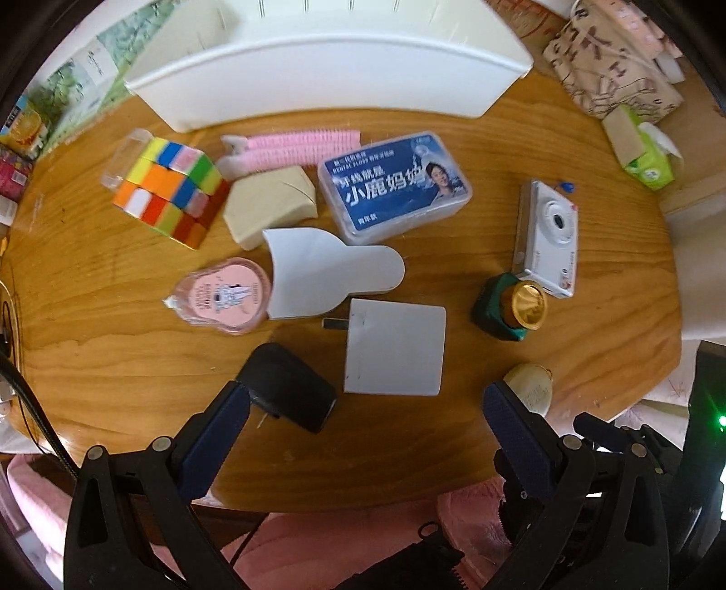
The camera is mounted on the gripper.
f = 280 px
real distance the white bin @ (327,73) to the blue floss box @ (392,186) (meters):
0.100
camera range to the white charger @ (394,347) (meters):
0.157
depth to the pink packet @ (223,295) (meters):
0.162
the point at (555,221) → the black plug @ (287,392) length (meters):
0.236
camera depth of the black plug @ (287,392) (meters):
0.156
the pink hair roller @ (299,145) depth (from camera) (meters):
0.170
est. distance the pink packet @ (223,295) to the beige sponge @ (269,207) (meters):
0.063
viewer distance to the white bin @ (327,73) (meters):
0.145
